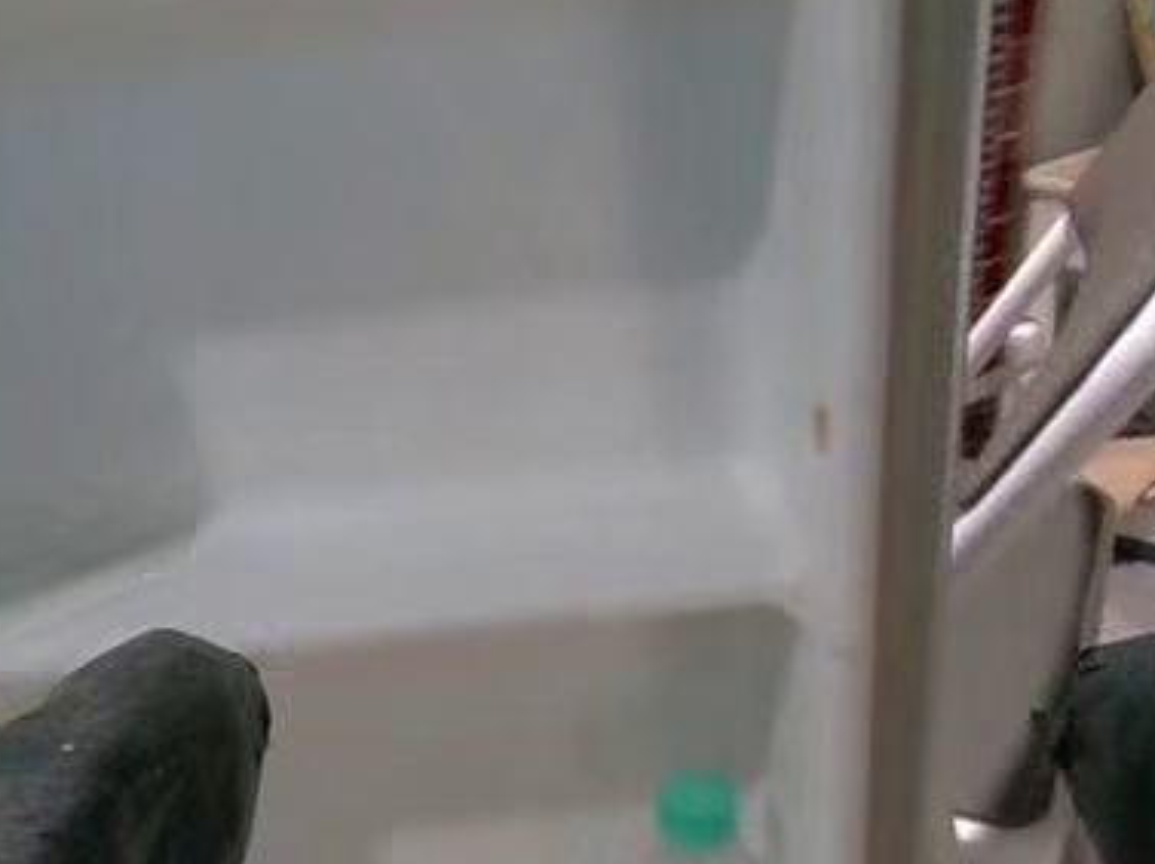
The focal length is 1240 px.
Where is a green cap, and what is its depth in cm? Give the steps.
Pixel: (693, 798)
Edges: (657, 813), (736, 813)
Size in the image = 736 - 657 = 79 px
Actual size: about 3.2 cm
Distance from the camera = focal length * actual size / size in the image = 1240 * 3.2 / 79 = 50.2 cm
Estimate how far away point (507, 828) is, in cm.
53.2
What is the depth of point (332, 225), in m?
0.39
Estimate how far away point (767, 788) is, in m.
0.49
